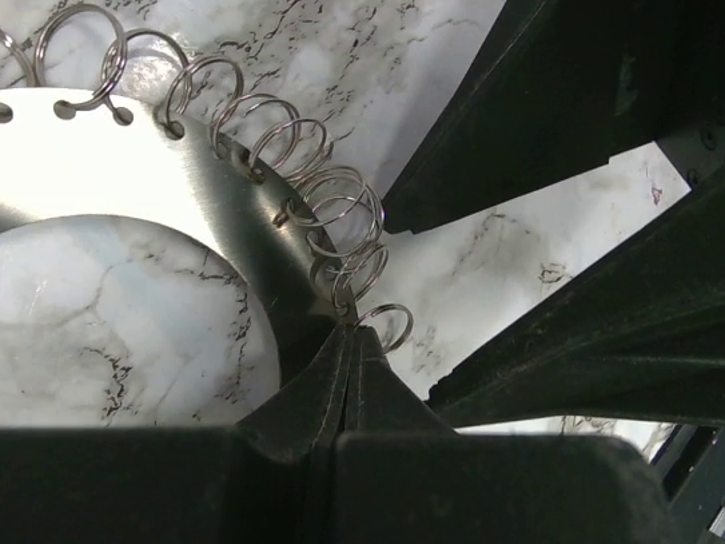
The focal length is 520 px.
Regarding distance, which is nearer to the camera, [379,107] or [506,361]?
[506,361]

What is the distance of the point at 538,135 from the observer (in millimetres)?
129

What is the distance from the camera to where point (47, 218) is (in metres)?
0.121

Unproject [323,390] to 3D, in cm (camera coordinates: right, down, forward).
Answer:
(-0.7, 2.2, 9.6)

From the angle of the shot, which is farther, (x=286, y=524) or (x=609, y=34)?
(x=609, y=34)

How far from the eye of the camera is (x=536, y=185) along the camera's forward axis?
0.143m

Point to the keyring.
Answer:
(107,166)

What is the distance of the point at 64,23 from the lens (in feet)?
0.387

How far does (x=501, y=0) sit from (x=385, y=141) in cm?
6.5

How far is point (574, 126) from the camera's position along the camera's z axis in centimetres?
12.9

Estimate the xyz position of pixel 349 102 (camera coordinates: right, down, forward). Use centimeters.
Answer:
(-0.4, -4.9, 15.1)

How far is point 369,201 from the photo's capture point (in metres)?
0.157

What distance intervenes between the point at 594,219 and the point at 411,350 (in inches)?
3.76

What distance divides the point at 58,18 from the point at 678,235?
0.132 m

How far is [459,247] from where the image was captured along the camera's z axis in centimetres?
17.7

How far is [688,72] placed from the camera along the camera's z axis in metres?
0.117

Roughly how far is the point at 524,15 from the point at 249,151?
73mm

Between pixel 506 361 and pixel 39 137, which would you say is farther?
pixel 39 137
